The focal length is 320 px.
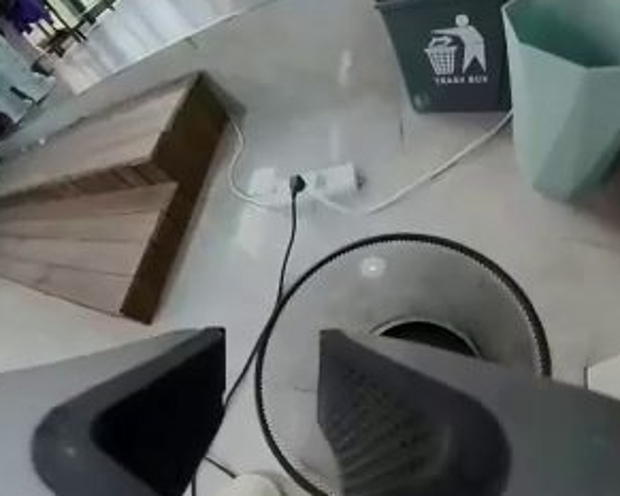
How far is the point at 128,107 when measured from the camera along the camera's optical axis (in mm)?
881

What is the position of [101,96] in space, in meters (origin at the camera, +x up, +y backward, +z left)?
(0.529, -0.936, 0.768)

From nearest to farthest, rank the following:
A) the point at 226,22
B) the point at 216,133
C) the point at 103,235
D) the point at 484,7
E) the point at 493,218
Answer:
the point at 484,7
the point at 493,218
the point at 226,22
the point at 103,235
the point at 216,133

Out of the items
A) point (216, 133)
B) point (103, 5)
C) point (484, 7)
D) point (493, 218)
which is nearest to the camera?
point (484, 7)

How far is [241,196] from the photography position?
2.587ft

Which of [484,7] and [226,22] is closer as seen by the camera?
[484,7]

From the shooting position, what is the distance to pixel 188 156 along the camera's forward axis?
31.54 inches

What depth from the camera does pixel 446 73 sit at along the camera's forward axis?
1.812 feet

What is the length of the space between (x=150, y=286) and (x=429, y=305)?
58.7 cm

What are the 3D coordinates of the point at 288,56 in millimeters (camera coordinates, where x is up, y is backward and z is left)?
(497, -738, 48)

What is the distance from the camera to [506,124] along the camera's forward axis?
58.7cm

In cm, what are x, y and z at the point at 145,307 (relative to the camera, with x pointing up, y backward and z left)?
(-14.9, -69.0, 36.9)

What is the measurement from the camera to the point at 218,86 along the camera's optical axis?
0.85 meters

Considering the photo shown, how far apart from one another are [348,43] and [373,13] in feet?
0.33

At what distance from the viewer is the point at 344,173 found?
655 mm

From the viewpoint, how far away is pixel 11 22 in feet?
4.95

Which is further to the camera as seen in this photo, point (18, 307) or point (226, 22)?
point (18, 307)

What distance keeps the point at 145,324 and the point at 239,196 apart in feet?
1.26

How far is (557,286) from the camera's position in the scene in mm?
454

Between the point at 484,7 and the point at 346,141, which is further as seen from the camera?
the point at 346,141

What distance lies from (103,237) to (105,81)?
1.901 ft

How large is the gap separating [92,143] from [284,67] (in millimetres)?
679

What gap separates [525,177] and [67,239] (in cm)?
117.7
